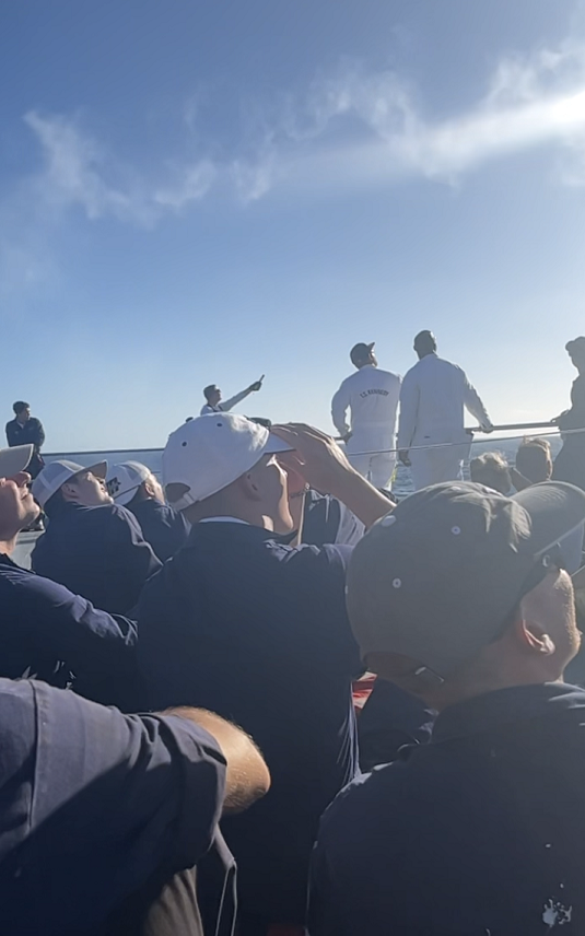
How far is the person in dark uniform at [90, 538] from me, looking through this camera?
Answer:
The depth is 397.0 centimetres.
